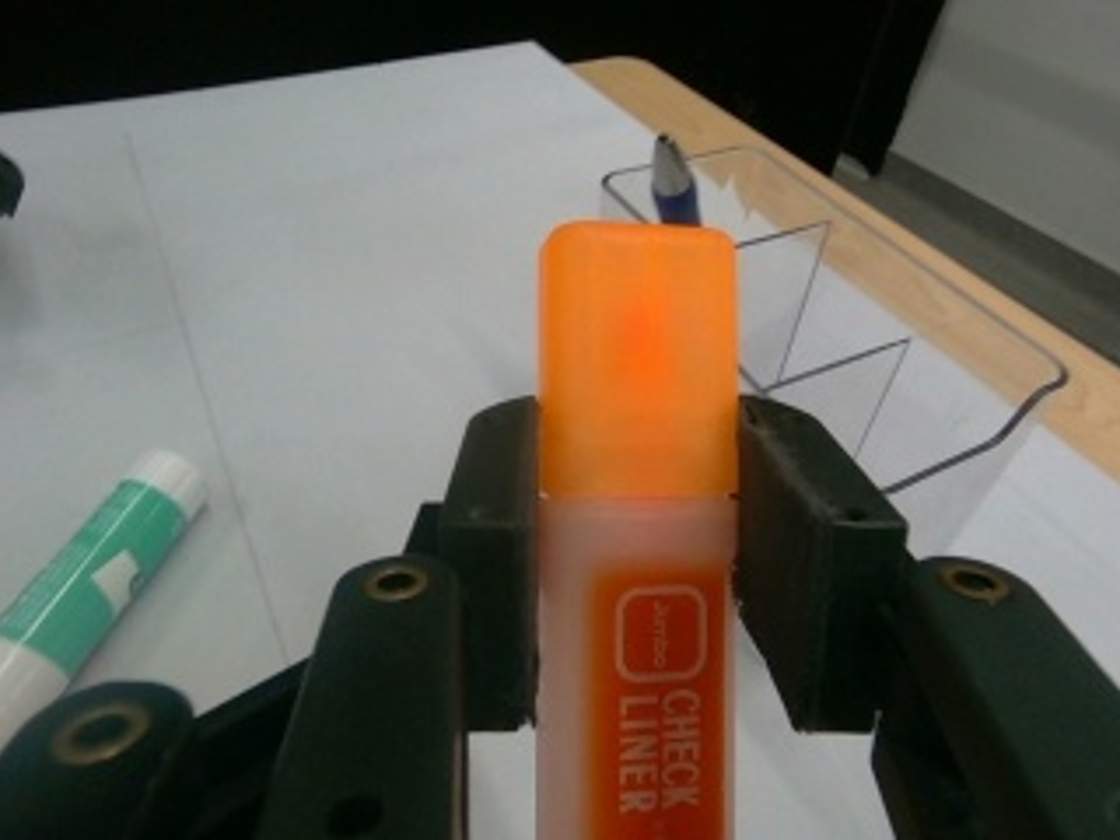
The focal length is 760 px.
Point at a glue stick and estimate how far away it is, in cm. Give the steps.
Pixel: (64, 593)
Edges: (32, 581), (99, 642)
Span in the image = sqrt((99 - 32)^2 + (642 - 581)^2) = 91 px
Actual span ≈ 2.5 cm
Depth = focal length * actual span / span in the image = 760 * 2.5 / 91 = 20.9 cm
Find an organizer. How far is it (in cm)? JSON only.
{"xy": [897, 376], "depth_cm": 22.3}
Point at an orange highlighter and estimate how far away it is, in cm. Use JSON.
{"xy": [638, 435], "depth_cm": 9.5}
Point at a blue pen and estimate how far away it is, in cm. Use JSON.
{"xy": [673, 176], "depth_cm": 18.8}
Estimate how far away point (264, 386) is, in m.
0.305
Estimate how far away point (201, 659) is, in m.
0.222
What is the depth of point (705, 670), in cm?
9.2
